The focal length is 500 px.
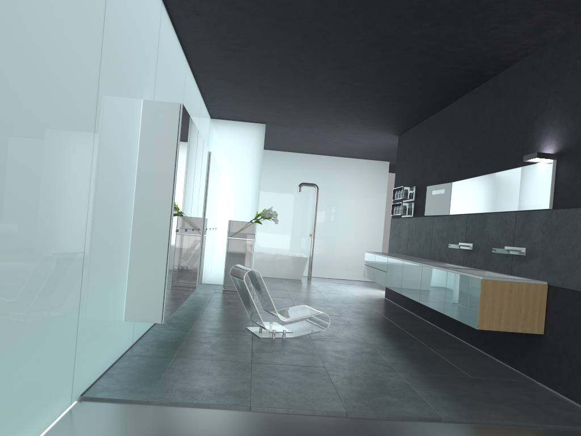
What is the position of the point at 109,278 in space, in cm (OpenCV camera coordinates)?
(-157, 43, 437)

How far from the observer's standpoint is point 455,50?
6.23 metres

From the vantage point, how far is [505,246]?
20.7 ft

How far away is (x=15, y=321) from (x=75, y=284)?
0.87 metres

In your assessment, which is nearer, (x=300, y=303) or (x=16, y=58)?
(x=16, y=58)

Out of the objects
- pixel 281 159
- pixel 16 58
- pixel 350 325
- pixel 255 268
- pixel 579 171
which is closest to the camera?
pixel 16 58

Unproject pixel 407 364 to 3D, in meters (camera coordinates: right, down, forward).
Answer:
(1.32, 1.53, 5.68)

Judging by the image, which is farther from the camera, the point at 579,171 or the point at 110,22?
the point at 579,171

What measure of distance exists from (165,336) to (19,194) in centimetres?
373

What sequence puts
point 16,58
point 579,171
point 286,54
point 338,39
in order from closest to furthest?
point 16,58 → point 579,171 → point 338,39 → point 286,54

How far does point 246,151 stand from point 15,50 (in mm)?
9162

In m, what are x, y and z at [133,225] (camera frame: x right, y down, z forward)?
(-1.56, -0.04, 5.01)

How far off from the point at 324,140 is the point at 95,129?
32.2ft

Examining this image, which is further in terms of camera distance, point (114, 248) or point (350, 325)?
point (350, 325)

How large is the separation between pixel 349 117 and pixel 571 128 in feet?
18.1

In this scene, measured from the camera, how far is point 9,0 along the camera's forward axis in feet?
7.64

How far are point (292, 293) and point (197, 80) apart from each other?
16.3ft

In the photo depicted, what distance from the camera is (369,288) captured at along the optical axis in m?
13.6

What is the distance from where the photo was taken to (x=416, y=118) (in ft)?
32.3

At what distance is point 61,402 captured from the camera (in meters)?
3.46

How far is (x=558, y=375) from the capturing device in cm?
506

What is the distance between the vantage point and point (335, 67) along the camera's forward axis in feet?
23.7

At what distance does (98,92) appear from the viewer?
12.1 ft
